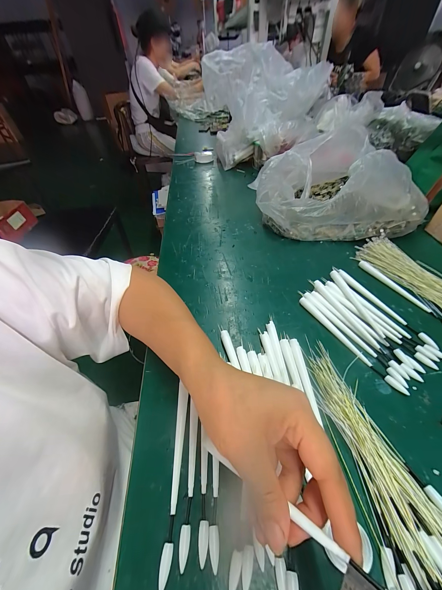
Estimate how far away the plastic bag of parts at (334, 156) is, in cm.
47.9
